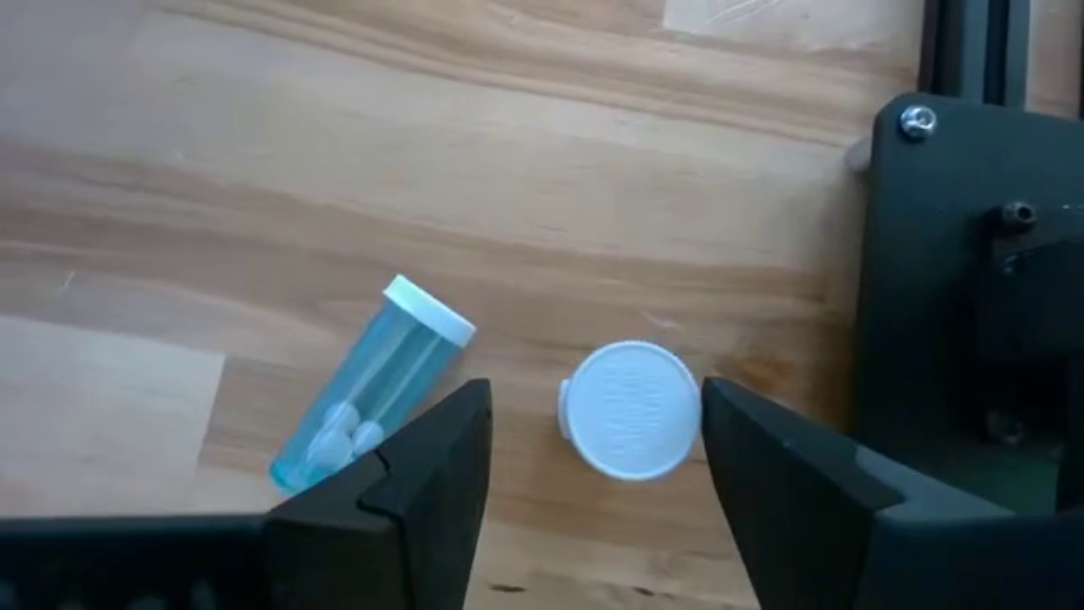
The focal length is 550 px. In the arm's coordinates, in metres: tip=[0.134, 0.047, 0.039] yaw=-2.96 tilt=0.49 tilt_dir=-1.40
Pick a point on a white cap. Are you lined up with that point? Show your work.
White cap: at (630, 392)
Spot straight below the gripper: (606, 398)
Error right in the image ~ 0.004 m
Error up in the image ~ 0.001 m
Image right, in the arm's axes = (cos(yaw), sin(yaw)) = (cos(-2.96), sin(-2.96)) = (-0.984, -0.181)
Image up, in the arm's axes = (-sin(yaw), cos(yaw)) = (0.181, -0.984)
Move = error right * image right + error up * image up = 0.004 * (-0.984, -0.181) + 0.001 * (0.181, -0.984) = (-0.004, -0.002) m
Goal = tip + move = (0.134, 0.047) + (-0.004, -0.002) = (0.130, 0.045) m
Distance to move = sqrt((-0.004)**2 + (-0.002)**2) = 0.004 m
Lined up (within 0.02 m)? 0.004 < 0.02, so yes
